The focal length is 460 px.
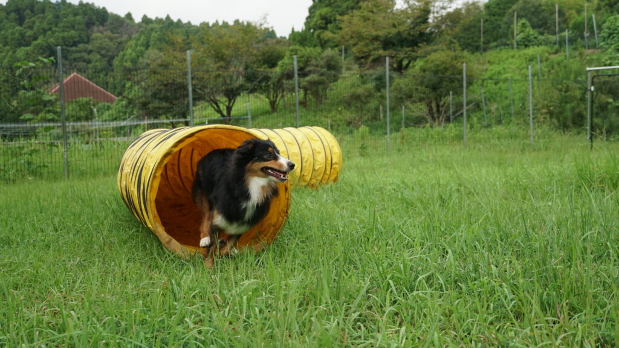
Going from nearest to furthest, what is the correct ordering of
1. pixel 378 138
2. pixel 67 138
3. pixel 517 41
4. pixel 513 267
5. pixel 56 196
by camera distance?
pixel 513 267
pixel 56 196
pixel 67 138
pixel 378 138
pixel 517 41

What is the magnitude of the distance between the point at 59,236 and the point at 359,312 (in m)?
2.80

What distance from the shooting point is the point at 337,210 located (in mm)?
4109

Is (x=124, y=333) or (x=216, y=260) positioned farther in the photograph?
(x=216, y=260)

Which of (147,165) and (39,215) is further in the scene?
(39,215)

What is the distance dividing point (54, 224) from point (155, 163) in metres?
1.61

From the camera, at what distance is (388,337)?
75.2 inches

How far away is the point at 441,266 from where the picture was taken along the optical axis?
2.51 meters

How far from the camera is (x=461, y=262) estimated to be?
8.45ft

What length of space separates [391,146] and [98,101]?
6620mm

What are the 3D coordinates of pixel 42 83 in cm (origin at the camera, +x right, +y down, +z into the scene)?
(-458, -155, 791)

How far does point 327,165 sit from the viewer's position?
6023mm

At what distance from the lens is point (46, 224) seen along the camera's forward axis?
4078 mm

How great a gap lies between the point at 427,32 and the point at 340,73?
14.2 m

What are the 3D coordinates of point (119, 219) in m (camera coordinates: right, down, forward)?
(-1.75, 0.42, 4.24)

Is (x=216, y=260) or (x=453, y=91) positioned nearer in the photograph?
(x=216, y=260)

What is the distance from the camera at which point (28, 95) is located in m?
7.90

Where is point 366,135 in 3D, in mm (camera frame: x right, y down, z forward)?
(1391, -945, 11352)

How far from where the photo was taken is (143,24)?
1785 inches

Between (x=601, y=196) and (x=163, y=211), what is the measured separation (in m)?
3.86

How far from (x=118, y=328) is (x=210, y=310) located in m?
0.41

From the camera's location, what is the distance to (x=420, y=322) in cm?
199

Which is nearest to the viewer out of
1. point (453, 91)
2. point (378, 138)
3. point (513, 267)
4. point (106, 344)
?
point (106, 344)
